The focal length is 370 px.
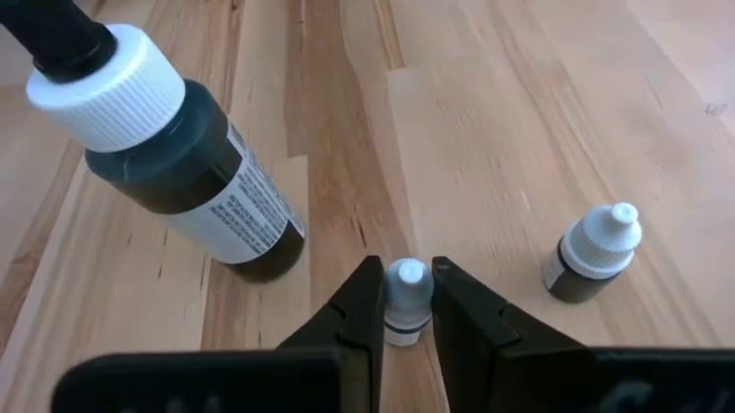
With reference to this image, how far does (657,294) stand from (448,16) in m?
0.177

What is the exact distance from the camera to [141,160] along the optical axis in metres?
0.085

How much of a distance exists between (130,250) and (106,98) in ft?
0.391

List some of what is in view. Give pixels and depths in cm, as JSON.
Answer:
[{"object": "tiny white-capped food coloring bottle", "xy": [405, 293], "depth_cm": 9.3}, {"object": "white cap", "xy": [113, 94], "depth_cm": 7.4}]

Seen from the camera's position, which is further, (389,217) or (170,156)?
(389,217)

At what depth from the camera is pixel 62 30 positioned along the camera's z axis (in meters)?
0.070

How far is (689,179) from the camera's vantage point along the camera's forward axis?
14.2cm

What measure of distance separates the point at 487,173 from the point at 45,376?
19.6cm

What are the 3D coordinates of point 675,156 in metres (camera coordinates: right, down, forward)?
(0.122, -0.021, 0.148)

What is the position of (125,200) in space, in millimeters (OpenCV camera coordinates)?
(-125, -4, 185)

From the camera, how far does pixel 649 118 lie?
6.26 inches

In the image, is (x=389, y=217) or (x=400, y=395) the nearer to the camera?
(x=400, y=395)

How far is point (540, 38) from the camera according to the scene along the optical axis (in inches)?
7.67

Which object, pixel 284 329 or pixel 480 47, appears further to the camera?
pixel 480 47

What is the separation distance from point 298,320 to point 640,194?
0.461ft

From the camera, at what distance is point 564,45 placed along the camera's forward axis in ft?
0.622

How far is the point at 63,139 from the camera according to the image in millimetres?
217

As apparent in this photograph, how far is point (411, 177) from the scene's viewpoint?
0.537ft
